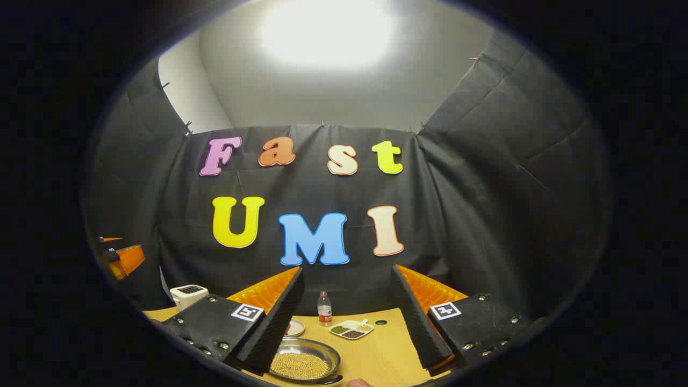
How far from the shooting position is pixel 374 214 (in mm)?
906

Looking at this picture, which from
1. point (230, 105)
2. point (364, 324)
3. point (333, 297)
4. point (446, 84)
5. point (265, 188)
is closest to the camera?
point (364, 324)

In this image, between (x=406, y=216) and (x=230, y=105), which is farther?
(x=230, y=105)

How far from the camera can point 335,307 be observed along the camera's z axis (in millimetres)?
712

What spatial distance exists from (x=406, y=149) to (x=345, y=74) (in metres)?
1.546

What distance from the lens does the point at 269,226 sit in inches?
32.85

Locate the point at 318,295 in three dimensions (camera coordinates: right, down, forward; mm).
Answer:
(-135, 566, 734)

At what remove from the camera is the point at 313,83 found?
1.775 metres

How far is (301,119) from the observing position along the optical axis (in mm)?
2478

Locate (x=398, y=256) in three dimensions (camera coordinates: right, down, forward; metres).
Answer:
(0.278, 0.351, 0.830)

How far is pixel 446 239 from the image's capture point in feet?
2.508

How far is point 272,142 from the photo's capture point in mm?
1001

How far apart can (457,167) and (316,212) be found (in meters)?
0.782

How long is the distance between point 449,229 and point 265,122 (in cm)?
299.2

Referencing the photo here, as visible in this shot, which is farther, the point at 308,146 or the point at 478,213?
the point at 308,146

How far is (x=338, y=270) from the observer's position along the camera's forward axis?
79.4cm

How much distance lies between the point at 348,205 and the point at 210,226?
0.829 m

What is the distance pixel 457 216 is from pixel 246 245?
1.087m

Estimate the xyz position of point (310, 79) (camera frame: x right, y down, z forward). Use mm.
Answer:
(-442, -1725, 1706)

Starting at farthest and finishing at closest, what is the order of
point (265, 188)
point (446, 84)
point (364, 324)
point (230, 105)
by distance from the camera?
point (230, 105) > point (446, 84) > point (265, 188) > point (364, 324)

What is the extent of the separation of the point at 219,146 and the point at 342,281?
129.3cm

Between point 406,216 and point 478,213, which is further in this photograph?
point 406,216

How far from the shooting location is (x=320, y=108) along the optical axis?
2265mm
